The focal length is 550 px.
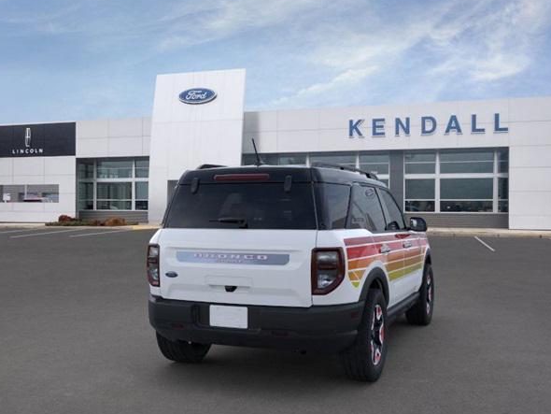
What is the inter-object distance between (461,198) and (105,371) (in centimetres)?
2670

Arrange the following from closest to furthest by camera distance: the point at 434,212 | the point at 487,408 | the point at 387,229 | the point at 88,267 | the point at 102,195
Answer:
the point at 487,408
the point at 387,229
the point at 88,267
the point at 434,212
the point at 102,195

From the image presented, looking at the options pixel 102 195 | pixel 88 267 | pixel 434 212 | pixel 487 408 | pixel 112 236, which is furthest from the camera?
pixel 102 195

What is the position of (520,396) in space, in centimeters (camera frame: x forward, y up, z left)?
(433, -151, -195)

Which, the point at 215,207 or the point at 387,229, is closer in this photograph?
the point at 215,207

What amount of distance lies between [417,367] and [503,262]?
32.1 feet

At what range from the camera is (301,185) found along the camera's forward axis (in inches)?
178

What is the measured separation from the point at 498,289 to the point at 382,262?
546 centimetres

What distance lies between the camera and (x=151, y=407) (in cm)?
411

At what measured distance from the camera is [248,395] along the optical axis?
4.38 meters

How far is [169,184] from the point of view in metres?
31.8

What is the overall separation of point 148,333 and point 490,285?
651 centimetres

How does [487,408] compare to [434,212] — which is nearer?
[487,408]

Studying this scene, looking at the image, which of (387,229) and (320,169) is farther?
(387,229)

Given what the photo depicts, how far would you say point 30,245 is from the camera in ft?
62.8

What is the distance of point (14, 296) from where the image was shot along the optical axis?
29.4 ft

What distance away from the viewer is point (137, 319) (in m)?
7.21

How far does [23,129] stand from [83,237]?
16.6 metres

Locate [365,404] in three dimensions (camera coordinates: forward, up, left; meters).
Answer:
(4.17, -1.51, -0.69)

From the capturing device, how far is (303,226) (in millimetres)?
4339

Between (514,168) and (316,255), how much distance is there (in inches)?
1024

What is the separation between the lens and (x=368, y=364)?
453cm

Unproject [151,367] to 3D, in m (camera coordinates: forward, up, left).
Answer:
(5.13, -1.51, 1.16)
